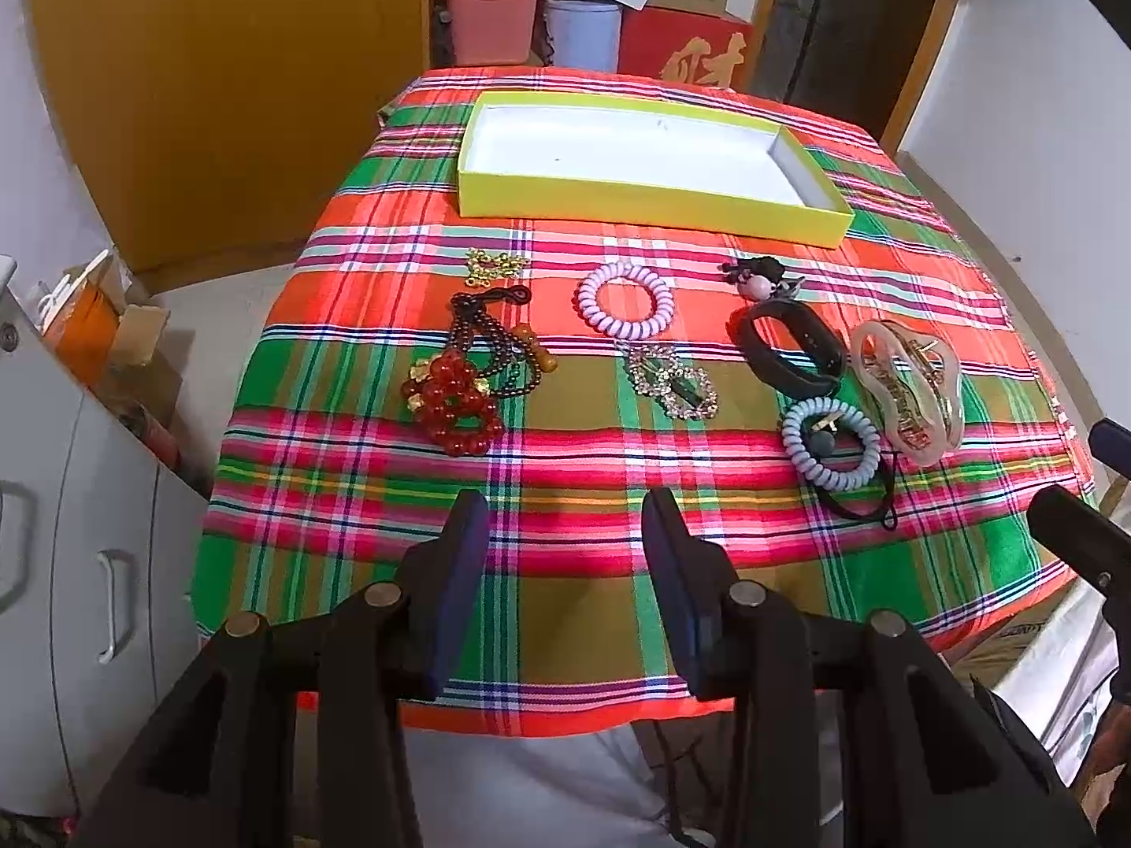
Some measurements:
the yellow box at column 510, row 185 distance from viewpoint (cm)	27.7
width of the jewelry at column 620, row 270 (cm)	5.2
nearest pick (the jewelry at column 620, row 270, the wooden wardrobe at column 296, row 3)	jewelry
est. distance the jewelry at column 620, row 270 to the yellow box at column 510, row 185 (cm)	8.6
